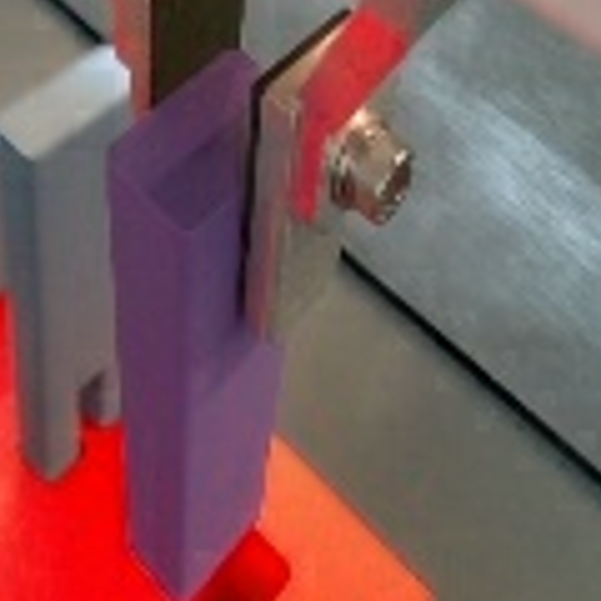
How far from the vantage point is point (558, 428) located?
36.5 cm

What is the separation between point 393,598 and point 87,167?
0.458ft

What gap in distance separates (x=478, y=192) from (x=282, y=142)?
0.927 ft

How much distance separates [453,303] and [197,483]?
0.238m

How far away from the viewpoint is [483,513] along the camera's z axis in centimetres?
33.9

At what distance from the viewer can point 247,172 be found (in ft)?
0.432

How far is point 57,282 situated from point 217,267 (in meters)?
0.087

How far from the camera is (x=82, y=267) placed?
212mm

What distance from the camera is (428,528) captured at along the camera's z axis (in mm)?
329

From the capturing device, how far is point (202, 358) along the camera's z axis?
0.146 meters

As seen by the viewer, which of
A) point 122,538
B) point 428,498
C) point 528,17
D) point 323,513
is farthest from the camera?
point 528,17

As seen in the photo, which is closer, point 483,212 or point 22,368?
point 22,368

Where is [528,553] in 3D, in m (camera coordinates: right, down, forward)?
(0.093, 0.079, 0.333)

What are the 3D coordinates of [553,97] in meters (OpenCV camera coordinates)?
(0.113, -0.068, 0.385)

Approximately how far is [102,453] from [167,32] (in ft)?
0.488

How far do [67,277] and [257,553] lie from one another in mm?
97

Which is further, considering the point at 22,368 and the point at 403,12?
the point at 22,368

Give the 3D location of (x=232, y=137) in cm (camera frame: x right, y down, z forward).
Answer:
(-1.2, -2.1, 13.5)

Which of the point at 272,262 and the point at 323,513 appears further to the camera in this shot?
the point at 323,513

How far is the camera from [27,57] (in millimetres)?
448

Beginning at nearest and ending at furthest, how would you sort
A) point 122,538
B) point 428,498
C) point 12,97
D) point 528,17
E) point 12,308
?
1. point 12,308
2. point 122,538
3. point 428,498
4. point 528,17
5. point 12,97

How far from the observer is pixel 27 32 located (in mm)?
461

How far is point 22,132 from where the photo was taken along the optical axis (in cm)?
18.2
